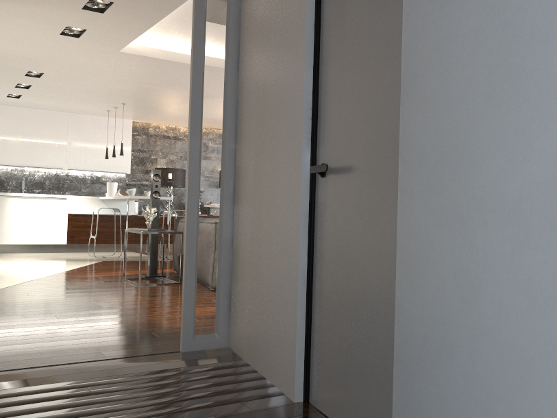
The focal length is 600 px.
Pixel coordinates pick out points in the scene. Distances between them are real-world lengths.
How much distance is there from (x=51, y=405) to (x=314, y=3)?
6.40 feet

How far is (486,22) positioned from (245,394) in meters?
1.99

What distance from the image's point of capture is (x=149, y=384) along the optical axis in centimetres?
279

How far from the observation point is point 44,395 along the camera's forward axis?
2.64m

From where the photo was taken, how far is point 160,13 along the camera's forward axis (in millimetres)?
5359

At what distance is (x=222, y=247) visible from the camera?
3.54m

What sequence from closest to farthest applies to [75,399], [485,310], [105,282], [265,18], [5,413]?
[485,310], [5,413], [75,399], [265,18], [105,282]

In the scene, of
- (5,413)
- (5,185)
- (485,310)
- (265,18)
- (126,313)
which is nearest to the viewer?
(485,310)

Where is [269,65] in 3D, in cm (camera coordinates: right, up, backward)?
(-4, 72, -301)

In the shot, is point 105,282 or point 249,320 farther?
point 105,282

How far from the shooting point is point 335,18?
7.84 ft

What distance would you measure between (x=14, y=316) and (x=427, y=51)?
4015 mm

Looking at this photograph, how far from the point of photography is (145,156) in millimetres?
12329

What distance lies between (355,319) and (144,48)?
18.1 feet

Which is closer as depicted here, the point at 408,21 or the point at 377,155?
the point at 408,21

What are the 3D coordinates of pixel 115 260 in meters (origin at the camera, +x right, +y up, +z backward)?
(-2.46, -0.78, -9.51)

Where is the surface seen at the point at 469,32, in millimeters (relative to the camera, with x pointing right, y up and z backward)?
(383, 355, -1172)

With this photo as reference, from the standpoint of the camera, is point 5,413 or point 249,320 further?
point 249,320

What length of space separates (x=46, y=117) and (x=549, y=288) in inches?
443

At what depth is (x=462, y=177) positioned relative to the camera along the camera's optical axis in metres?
1.18

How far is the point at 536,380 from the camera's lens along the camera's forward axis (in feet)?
3.20

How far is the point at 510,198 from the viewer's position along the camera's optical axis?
3.43 feet

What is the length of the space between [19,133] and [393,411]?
10.7 metres
